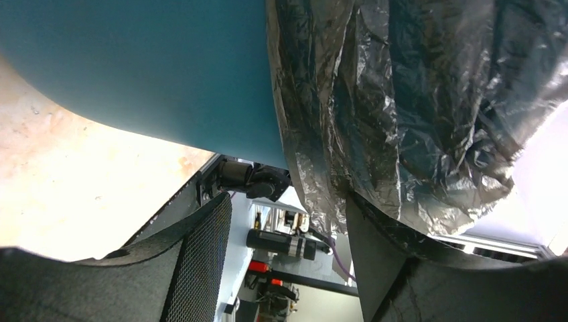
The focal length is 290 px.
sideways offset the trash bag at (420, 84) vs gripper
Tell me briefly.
1.8 inches right, more or less.

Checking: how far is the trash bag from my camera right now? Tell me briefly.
The camera is 3.9 inches from the trash bag.

